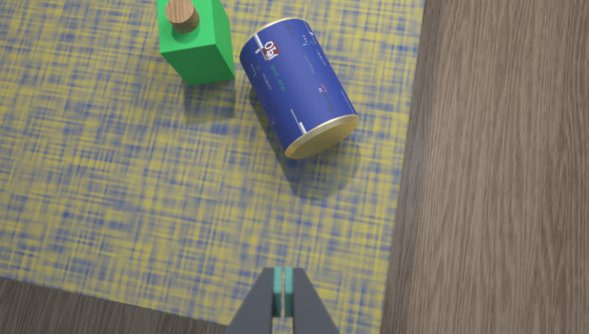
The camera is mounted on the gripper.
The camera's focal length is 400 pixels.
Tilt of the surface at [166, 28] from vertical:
90°
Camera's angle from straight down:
12°
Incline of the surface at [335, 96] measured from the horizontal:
38°
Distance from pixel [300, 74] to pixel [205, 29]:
9 centimetres
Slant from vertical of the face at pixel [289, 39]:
74°
